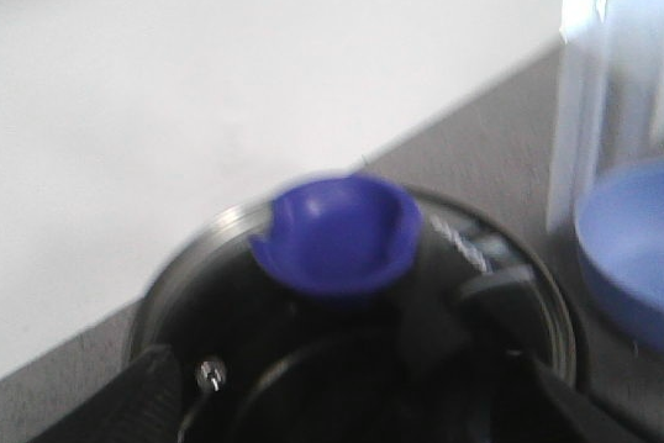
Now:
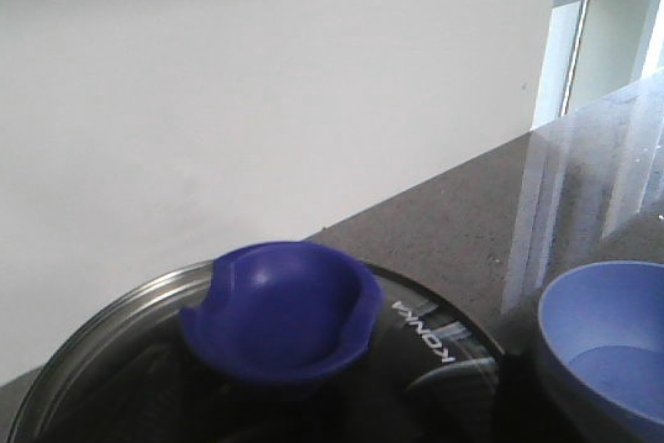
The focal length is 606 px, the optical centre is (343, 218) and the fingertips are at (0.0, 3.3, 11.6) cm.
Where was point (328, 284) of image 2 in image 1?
[372, 210]
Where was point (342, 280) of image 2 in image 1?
[384, 205]
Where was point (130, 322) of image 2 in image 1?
[209, 258]
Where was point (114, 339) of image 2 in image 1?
[198, 273]
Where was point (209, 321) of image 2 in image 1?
[275, 249]
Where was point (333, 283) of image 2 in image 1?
[377, 208]
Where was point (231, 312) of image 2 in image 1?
[293, 241]
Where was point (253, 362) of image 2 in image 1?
[317, 279]
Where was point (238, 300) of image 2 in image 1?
[298, 231]
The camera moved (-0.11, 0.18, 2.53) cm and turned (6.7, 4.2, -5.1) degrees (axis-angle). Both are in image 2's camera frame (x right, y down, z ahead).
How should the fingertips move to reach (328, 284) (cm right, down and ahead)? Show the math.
In image 1: (372, 210)
Lens distortion: small
Without the rotation = (372, 210) rotated by (-6.7, -4.2, 5.1) degrees = (325, 282)
Shift in x = 325 - 328 = -3 px, too small to triangulate
Depth by eye ~ 19.5 cm
Right of the camera = (x - centre x) * depth / focal length = (328 - 343) * 19.5 / 606 = -0.5 cm
Down from the camera = (y - centre y) * depth / focal length = (284 - 218) * 19.5 / 606 = 2.1 cm
Offset = (right, down, depth) - fingertips = (-0.5, 2.1, 19.5) - (0.0, 3.3, 11.6) = (-0.5, -1.2, 7.9) cm
Between the fingers? no
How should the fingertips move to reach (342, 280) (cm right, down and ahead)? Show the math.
In image 1: (384, 205)
Lens distortion: small
Without the rotation = (384, 205) rotated by (-6.7, -4.2, 5.1) degrees = (337, 278)
Shift in x = 337 - 342 = -5 px, too small to triangulate
Depth by eye ~ 19.3 cm
Right of the camera = (x - centre x) * depth / focal length = (342 - 343) * 19.3 / 606 = 0.0 cm
Down from the camera = (y - centre y) * depth / focal length = (280 - 218) * 19.3 / 606 = 2.0 cm
Offset = (right, down, depth) - fingertips = (0.0, 2.0, 19.3) - (0.0, 3.3, 11.6) = (0.0, -1.3, 7.7) cm
Between the fingers? no
